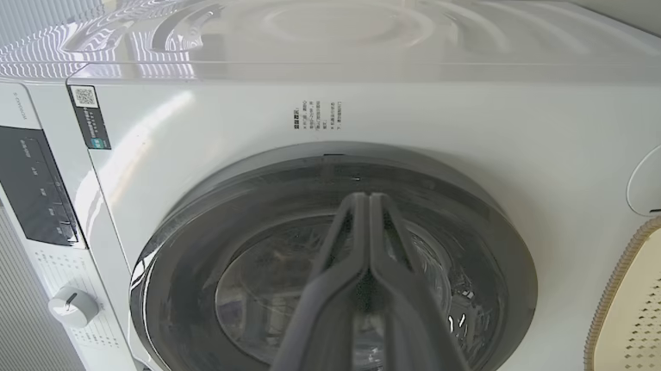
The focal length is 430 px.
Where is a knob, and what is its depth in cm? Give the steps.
Position in the image: (74, 308)
Opposite edges: (58, 292), (88, 323)
Apparent span = √((88 - 58)² + (323 - 292)²) = 43 px
Real span ≈ 5.0 cm
Distance = focal length × real span / apparent span = 430 × 5.0 / 43 = 50.0 cm
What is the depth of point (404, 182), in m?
0.376
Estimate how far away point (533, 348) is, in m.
0.563
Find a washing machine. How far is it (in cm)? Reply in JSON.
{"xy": [185, 119], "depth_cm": 37.9}
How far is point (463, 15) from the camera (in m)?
0.580
